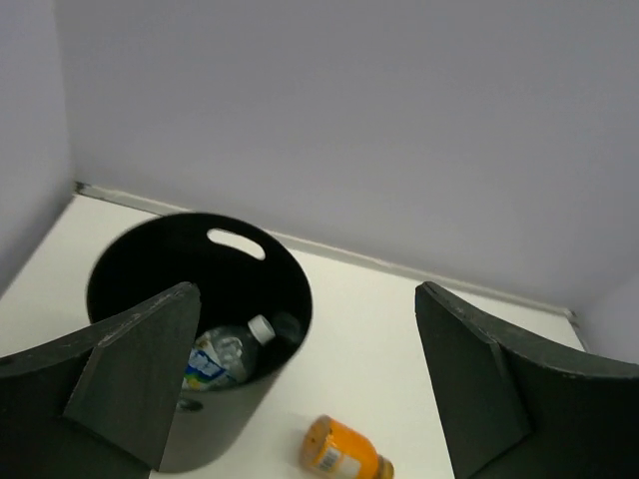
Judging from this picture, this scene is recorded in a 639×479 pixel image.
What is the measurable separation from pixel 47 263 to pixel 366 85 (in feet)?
1.81

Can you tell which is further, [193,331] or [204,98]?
[204,98]

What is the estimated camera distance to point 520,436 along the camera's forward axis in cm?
7.3

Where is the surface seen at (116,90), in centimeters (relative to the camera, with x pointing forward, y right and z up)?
(60.8, -32.4, 24.3)

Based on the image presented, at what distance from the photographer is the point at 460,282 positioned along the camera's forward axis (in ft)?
2.96

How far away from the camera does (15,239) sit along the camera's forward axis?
1.861 feet

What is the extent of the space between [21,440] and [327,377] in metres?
0.57

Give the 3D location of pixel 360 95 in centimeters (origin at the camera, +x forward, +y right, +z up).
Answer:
(61.0, 6.0, 23.5)

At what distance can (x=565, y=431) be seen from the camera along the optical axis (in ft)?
0.20

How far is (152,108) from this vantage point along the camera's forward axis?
628mm

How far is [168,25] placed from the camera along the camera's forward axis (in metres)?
0.54

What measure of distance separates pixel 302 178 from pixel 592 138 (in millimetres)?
502

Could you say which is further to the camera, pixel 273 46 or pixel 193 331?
pixel 273 46

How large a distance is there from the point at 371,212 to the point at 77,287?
1.691 feet

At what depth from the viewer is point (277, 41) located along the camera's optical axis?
1.826 ft

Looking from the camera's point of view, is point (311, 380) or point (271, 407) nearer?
point (271, 407)

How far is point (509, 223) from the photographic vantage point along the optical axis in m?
0.78
